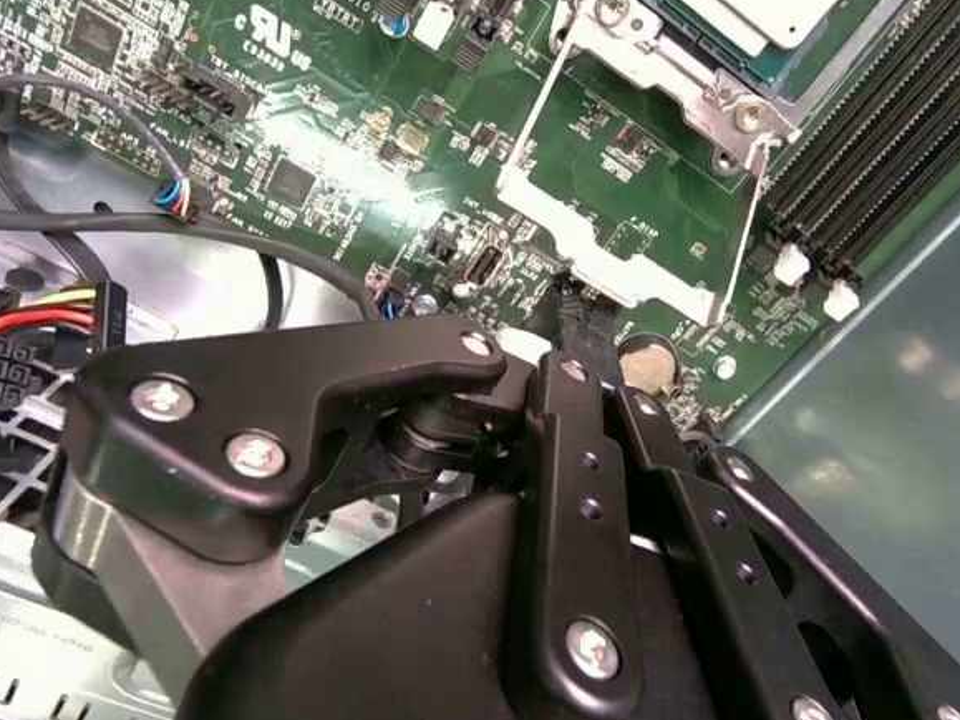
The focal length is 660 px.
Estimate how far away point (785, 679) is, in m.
0.071
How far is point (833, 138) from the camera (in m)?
0.179
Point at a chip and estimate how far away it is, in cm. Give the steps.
Position in the image: (95, 37)
Endpoints: (86, 60), (103, 17)
Size in pixels = sqrt((103 - 86)**2 + (60 - 17)**2) = 46 px
True size ~ 1.2 cm
Depth = focal length * true size / size in pixels = 660 * 1.2 / 46 = 17.2 cm
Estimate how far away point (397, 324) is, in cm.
11.1
